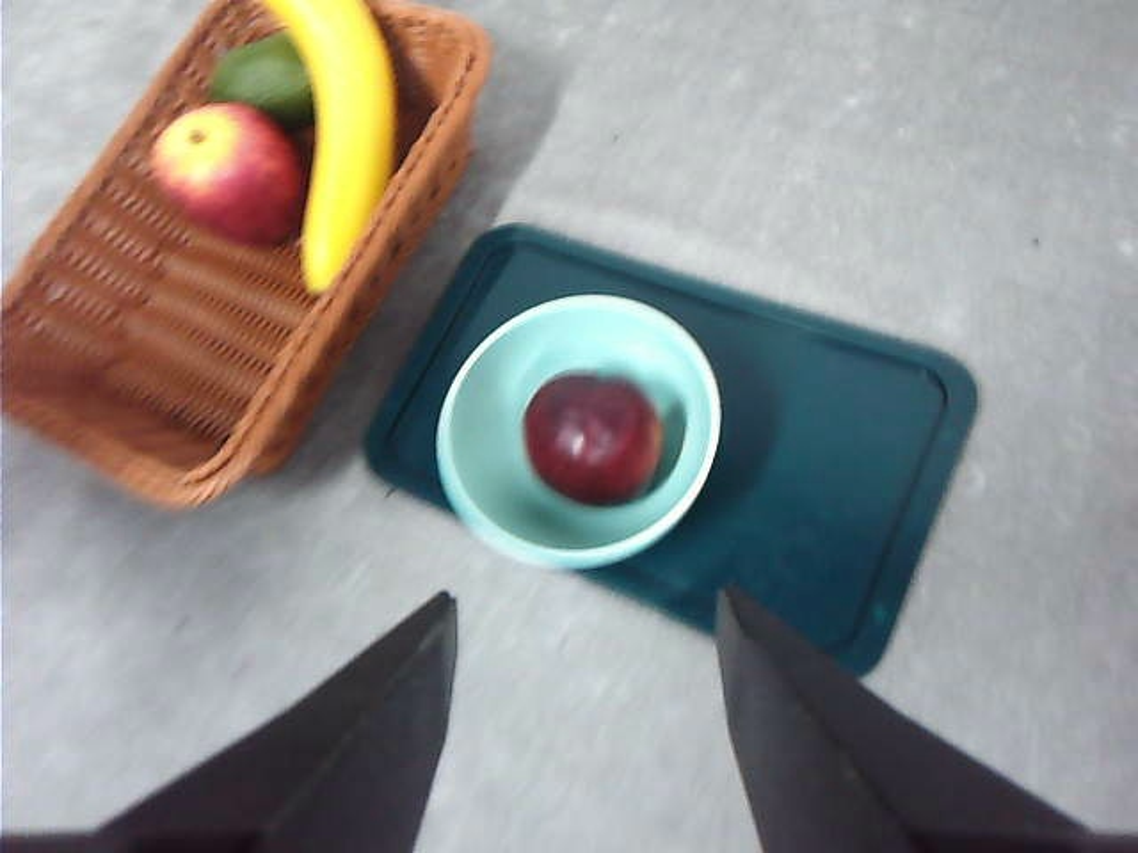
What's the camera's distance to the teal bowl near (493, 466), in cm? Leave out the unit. 36.8
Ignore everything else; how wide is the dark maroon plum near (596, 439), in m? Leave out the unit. 0.058
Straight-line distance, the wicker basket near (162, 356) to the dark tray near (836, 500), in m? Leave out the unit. 0.374
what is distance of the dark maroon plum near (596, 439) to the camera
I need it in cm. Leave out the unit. 33.1
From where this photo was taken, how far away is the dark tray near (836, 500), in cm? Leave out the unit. 35.8
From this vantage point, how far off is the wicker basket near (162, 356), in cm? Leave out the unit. 45.9
